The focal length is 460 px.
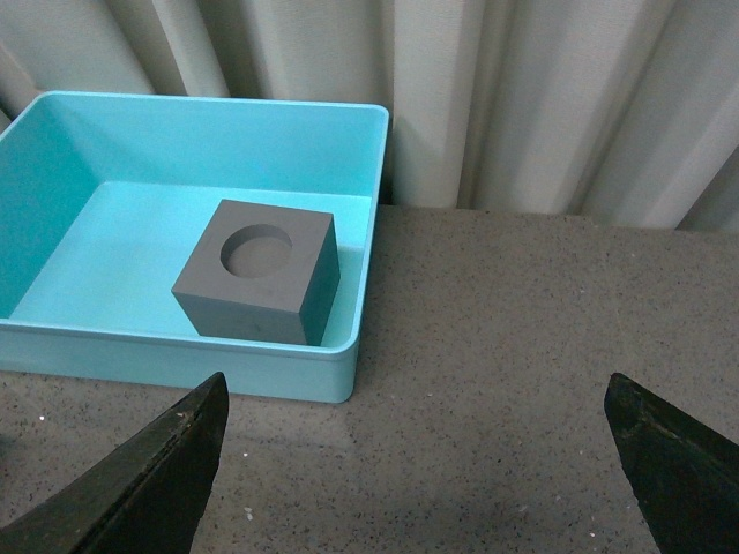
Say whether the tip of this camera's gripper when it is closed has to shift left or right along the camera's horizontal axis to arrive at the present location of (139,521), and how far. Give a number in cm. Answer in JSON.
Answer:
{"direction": "left", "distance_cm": 4.2}

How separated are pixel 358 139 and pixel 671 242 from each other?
12.10 inches

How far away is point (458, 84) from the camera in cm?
35.6

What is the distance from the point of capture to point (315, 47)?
1.196 feet

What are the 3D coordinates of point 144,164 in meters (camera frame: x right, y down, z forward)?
(-0.229, -0.120, 0.463)

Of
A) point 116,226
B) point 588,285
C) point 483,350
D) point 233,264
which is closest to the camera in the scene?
point 233,264

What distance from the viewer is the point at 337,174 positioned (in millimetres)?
448

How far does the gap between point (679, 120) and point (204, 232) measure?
1.293 feet

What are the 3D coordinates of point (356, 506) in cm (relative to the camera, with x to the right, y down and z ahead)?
(-0.9, 14.5, 29.7)

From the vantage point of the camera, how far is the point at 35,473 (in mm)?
312

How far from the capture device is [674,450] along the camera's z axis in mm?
79

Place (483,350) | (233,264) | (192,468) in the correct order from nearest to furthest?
(192,468) → (233,264) → (483,350)

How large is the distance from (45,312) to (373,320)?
0.923 feet

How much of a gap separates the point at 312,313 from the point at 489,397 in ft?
0.472

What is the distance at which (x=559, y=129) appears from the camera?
38.7cm

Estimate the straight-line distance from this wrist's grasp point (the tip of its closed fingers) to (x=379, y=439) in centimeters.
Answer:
23.8

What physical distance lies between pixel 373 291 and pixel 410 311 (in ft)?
0.122

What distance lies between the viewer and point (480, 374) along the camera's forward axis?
350 mm

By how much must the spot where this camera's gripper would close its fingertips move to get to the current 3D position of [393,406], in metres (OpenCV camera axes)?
(0.009, 0.068, 0.235)

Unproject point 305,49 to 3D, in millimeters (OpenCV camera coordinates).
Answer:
(-52, -186, 364)

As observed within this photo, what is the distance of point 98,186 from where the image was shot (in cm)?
48.1

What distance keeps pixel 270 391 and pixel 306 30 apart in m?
0.274

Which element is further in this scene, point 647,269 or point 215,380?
point 647,269

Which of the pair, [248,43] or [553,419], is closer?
[553,419]

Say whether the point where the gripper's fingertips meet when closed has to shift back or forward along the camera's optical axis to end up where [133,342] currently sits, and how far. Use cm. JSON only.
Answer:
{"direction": "forward", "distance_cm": 17.4}

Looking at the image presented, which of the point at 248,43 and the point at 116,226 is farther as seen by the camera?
the point at 116,226

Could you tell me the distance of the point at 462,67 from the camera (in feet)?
1.132
